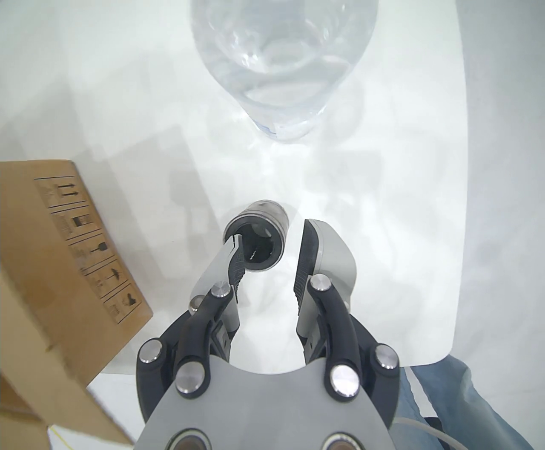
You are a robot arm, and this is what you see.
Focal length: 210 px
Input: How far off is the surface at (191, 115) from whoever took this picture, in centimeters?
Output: 21.4 centimeters
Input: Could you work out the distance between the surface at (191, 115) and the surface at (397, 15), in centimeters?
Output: 21.2 centimeters
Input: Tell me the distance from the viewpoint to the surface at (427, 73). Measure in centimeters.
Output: 17.1 centimeters
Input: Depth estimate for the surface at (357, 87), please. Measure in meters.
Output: 0.183 meters
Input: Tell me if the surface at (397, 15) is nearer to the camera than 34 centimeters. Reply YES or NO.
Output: YES
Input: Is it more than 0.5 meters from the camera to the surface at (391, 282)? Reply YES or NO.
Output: NO
